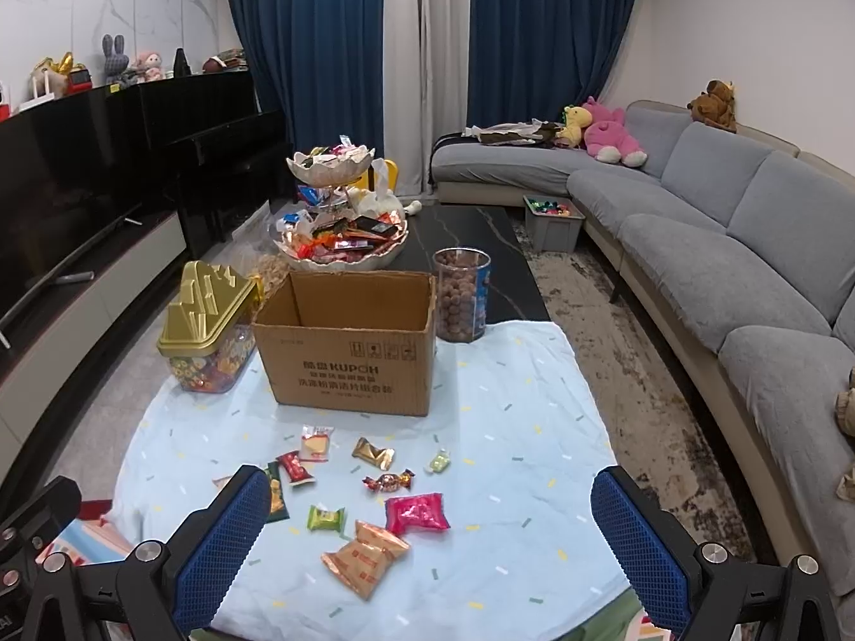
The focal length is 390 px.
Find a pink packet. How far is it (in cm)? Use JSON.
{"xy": [418, 512], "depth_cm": 41.3}
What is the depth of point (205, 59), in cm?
189.9
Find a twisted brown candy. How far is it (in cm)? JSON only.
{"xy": [389, 481], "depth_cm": 45.7}
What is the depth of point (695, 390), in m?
1.12
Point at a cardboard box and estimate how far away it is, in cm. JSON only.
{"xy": [352, 336], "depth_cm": 47.0}
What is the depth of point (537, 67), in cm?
219.1
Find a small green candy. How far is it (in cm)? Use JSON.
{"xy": [324, 517], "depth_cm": 41.6}
